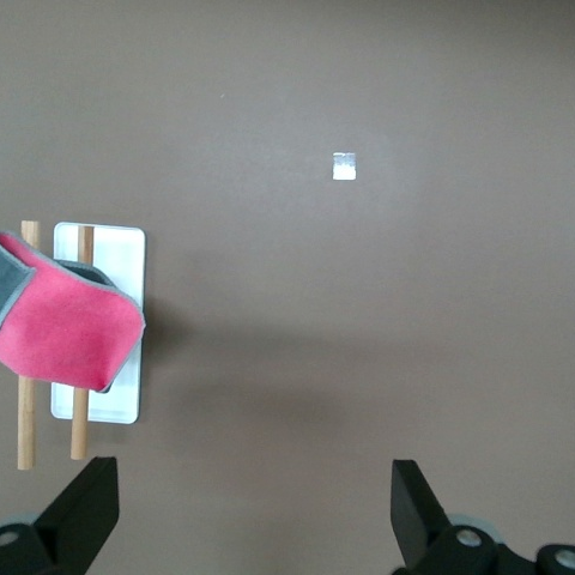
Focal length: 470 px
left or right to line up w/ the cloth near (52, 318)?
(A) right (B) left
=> B
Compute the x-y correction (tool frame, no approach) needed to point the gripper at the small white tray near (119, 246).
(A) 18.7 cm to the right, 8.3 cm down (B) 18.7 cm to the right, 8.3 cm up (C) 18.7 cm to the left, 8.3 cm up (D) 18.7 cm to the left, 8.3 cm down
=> C
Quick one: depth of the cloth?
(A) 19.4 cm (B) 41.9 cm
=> B
